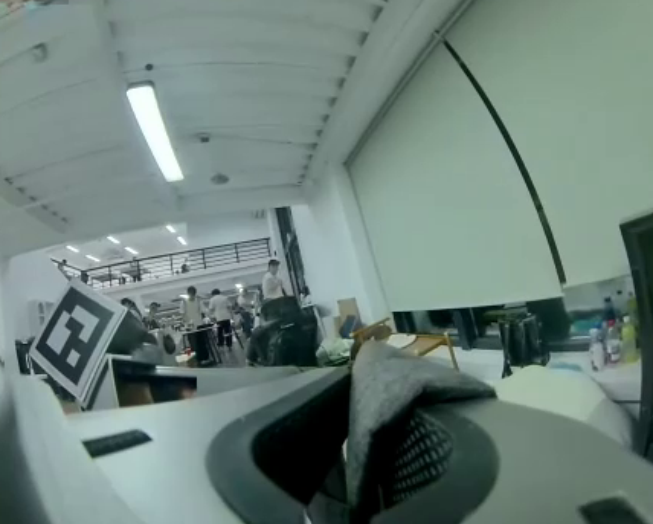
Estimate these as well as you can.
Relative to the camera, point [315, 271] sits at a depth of 3.9 m.
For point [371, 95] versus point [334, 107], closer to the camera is point [371, 95].
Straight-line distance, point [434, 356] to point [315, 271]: 2.5 m.
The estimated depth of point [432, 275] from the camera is 1.7 m.
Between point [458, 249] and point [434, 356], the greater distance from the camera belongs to point [434, 356].
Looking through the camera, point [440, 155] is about 1.4 m away.
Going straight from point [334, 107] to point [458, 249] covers 1.8 m.
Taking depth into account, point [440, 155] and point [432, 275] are 0.9 m apart.
